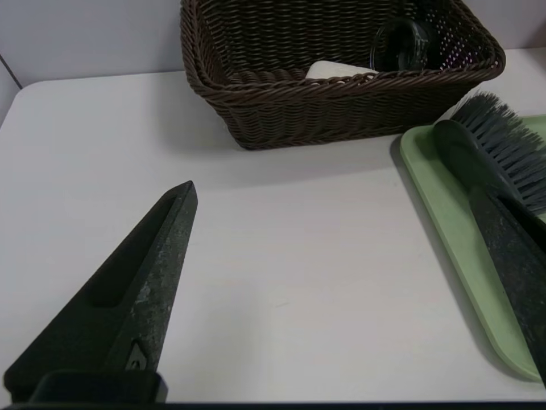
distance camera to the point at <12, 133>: 41.9 cm
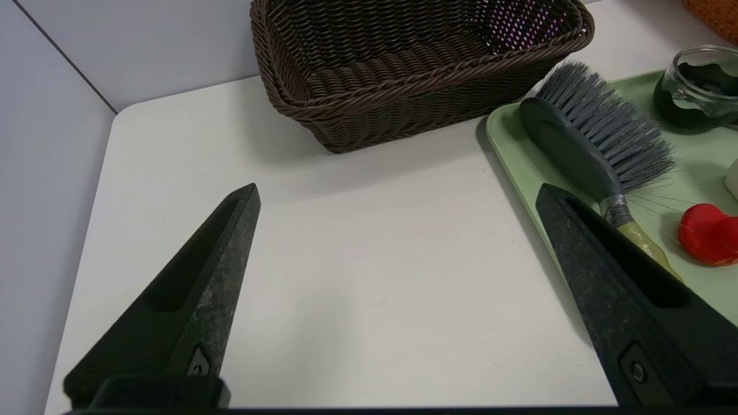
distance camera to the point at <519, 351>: 27.9 cm
